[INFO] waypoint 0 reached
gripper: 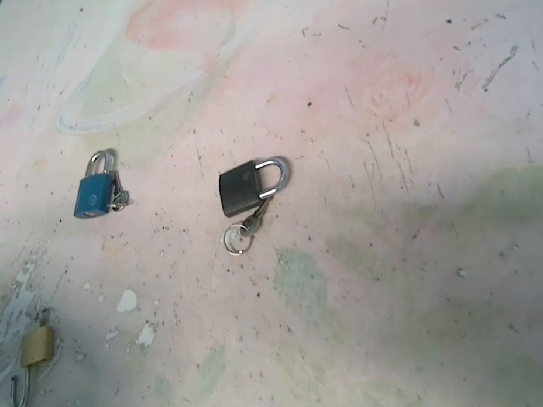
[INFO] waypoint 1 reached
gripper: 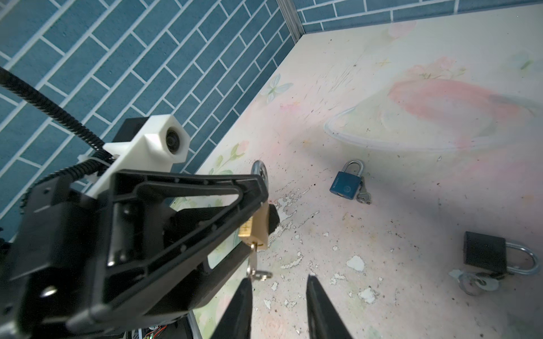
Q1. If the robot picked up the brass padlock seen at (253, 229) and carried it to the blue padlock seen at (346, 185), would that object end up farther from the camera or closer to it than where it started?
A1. farther

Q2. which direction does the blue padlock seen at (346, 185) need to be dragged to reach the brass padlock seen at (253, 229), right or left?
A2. left

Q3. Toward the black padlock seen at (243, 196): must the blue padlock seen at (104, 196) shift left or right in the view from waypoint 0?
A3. right

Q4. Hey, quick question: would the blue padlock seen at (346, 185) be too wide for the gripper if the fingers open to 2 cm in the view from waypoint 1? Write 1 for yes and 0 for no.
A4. 1

